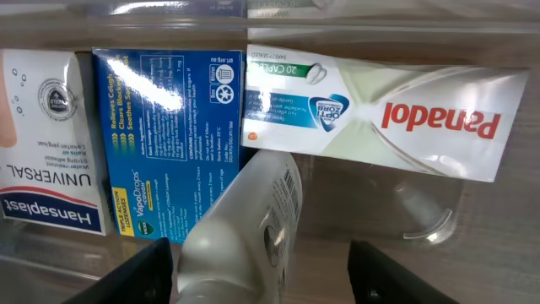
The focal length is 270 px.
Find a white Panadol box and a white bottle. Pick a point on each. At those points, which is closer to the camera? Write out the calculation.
White Panadol box: at (418, 118), depth ≈ 11.8 cm
White bottle: at (237, 248), depth ≈ 8.3 cm
Depths: 8.3 < 11.8
Answer: white bottle
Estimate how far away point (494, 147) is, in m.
0.12
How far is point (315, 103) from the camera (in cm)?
12.6
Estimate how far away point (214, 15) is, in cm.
16.1
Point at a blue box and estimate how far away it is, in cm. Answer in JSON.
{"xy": [170, 91], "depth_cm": 13.7}
